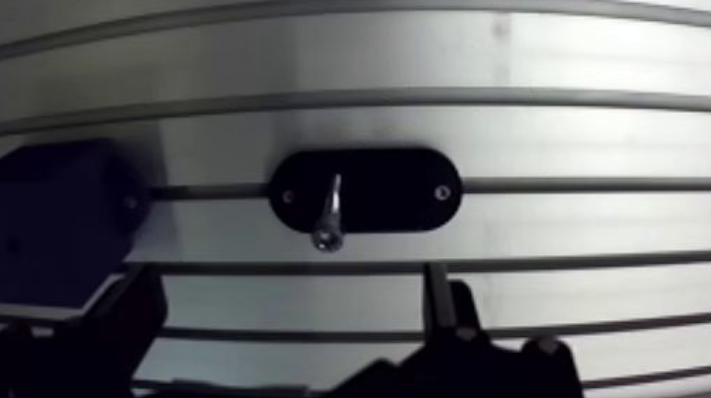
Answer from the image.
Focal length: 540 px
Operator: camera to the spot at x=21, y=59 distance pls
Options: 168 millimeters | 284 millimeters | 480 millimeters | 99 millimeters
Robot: 284 millimeters
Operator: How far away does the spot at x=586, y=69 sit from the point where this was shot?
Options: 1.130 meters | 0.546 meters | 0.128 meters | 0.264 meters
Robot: 0.264 meters
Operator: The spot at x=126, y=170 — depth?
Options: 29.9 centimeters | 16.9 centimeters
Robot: 29.9 centimeters
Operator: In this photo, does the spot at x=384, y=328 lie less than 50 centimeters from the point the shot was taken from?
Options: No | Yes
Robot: Yes
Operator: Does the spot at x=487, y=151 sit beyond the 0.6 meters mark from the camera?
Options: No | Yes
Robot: No
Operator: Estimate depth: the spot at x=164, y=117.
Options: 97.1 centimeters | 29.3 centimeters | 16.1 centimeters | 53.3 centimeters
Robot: 29.3 centimeters
